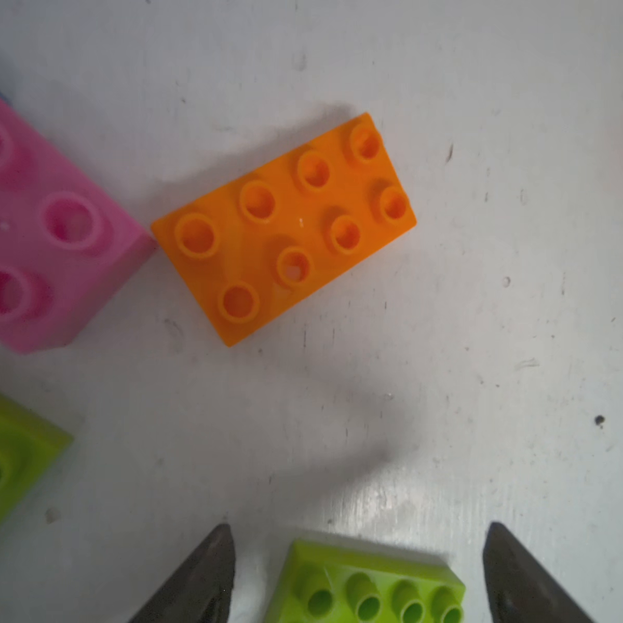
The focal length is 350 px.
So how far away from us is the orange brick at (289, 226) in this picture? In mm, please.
88mm
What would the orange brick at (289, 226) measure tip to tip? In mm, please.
61mm
